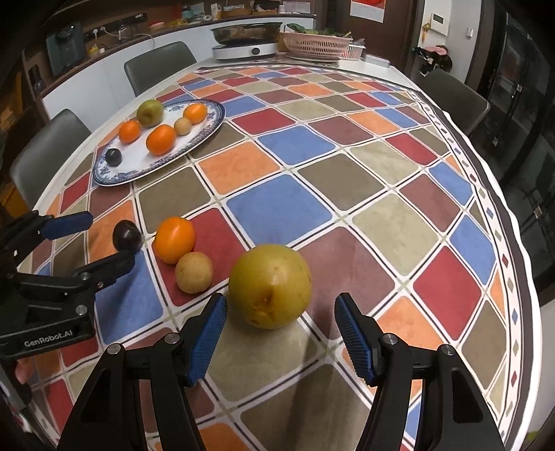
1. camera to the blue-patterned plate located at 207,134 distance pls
21.9 centimetres
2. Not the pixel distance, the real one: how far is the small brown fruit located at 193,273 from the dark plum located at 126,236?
7.5 centimetres
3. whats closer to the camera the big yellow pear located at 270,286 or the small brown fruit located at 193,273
the big yellow pear
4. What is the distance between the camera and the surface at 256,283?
9.7 centimetres
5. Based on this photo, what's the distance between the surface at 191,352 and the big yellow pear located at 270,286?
4.5 centimetres
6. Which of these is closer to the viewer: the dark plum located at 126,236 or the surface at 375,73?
the dark plum located at 126,236
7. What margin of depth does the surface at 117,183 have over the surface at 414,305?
5.2 centimetres
